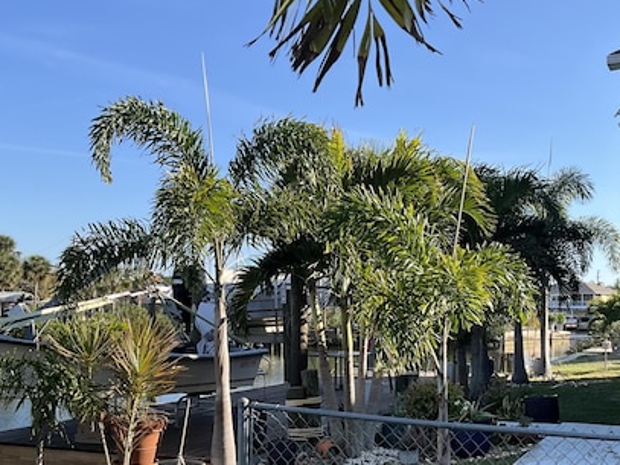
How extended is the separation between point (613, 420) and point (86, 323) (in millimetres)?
7533

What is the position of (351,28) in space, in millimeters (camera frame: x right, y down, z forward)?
(109, -539, 1997)

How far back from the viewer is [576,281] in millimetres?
17018

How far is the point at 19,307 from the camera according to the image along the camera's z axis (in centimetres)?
1515

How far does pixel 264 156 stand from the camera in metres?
7.73

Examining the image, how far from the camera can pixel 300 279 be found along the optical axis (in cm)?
983

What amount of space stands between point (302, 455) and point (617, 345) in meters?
27.1

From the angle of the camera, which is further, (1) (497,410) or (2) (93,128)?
(1) (497,410)

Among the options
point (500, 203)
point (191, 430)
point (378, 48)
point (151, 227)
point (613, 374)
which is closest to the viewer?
point (378, 48)

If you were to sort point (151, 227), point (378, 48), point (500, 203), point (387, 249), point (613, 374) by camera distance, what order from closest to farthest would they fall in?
point (378, 48), point (387, 249), point (151, 227), point (500, 203), point (613, 374)

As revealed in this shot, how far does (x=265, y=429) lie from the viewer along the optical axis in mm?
9393

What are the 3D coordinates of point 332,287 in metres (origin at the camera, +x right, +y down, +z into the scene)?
(0.27, 0.64, 8.67)

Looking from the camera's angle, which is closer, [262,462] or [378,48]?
[378,48]

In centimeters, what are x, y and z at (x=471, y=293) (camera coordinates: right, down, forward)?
(108, 41, 499)

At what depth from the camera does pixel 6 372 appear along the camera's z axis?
7.13 m

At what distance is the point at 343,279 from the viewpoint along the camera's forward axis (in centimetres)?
801

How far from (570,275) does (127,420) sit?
11.9 meters

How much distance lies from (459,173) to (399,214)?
3.88m

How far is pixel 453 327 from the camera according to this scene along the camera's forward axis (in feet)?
17.4

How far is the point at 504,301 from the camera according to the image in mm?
5756

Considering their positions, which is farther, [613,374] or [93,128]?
[613,374]

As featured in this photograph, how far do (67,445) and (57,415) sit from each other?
1214 mm

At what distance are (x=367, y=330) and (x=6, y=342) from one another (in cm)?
715
